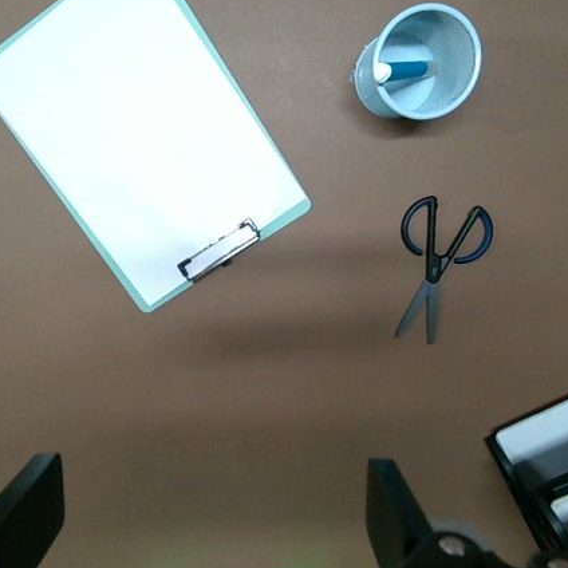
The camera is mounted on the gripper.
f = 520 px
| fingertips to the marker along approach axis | 31.8 cm. |
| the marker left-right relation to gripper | Right. |
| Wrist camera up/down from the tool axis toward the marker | Up. |
